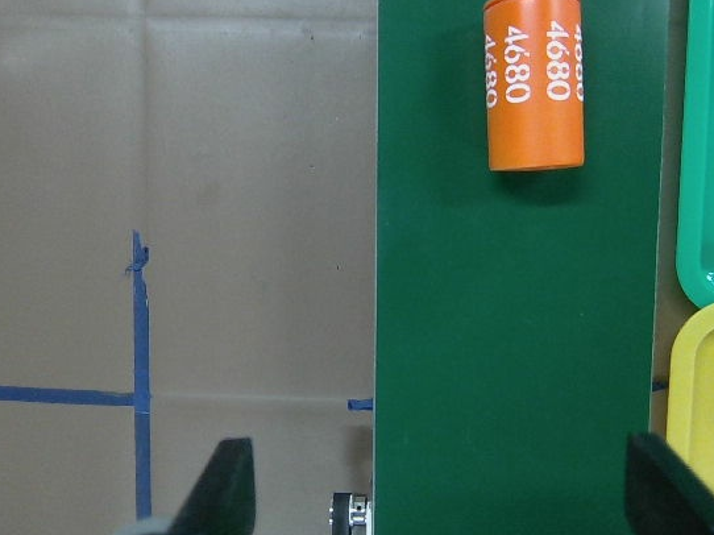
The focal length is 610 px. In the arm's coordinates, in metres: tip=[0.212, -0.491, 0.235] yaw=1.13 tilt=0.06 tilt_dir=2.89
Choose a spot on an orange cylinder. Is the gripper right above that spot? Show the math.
Orange cylinder: pixel (534, 25)
Spot straight below the gripper: (418, 326)
Error right in the picture ≈ 0.056 m
Error up in the picture ≈ 0.148 m
Picture right, in the arm's axes = (cos(yaw), sin(yaw)) = (cos(1.13), sin(1.13)) = (0.427, 0.904)
Picture up, in the arm's axes = (-sin(yaw), cos(yaw)) = (-0.904, 0.427)
Move = error right * picture right + error up * picture up = 0.056 * (0.427, 0.904) + 0.148 * (-0.904, 0.427) = (-0.110, 0.114) m
Target = tip + move = (0.212, -0.491) + (-0.110, 0.114) = (0.102, -0.377) m
Distance to move = sqrt((-0.110)^2 + 0.114^2) = 0.158 m
Lined up (within 0.02 m)? 0.158 >= 0.02, so no
